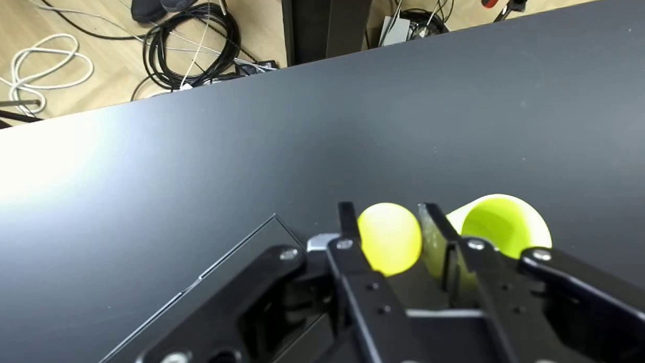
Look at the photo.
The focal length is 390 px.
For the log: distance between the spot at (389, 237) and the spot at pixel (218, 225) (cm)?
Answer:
Roughly 30.1 cm
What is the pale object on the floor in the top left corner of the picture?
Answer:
It is a looped white cable.
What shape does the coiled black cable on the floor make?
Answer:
A round loop
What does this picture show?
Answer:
A black gripper holds a rounded yellow object above a dark grey surface, with a yellow-green cup beside it and cables on the wooden floor beyond.
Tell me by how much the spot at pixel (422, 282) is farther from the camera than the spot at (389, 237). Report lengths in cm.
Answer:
Roughly 25.6 cm
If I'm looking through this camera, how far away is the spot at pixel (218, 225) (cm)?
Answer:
Roughly 42.9 cm
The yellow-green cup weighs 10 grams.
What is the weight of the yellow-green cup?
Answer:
The yellow-green cup weighs 10 grams.
